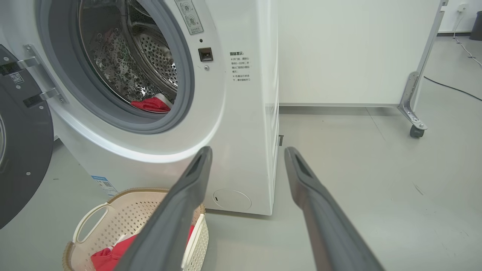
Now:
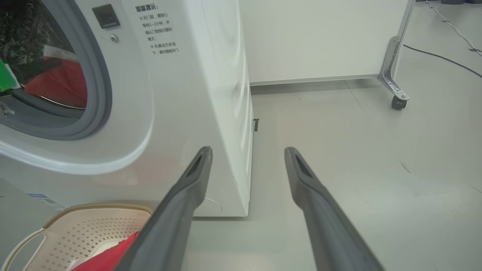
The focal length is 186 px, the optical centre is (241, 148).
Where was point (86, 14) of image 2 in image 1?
[192, 52]
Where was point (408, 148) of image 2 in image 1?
[423, 173]
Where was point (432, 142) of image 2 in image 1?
[446, 170]
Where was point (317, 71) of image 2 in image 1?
[341, 97]
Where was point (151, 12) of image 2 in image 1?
[238, 56]
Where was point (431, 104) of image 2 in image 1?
[448, 135]
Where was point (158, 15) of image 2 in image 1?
[243, 58]
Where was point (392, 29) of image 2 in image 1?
[412, 65]
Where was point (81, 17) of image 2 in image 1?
[188, 52]
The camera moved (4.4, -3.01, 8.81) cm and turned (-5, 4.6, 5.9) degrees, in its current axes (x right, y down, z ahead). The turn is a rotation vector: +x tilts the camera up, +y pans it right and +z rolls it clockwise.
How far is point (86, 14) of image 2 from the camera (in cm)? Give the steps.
Match in image 1: (192, 52)
Lens distortion: too large to triangulate
Depth by eye ≈ 18.6 cm
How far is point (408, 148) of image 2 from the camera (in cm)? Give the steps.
Match in image 1: (423, 173)
Lens distortion: too large to triangulate
Depth by eye ≈ 55.8 cm
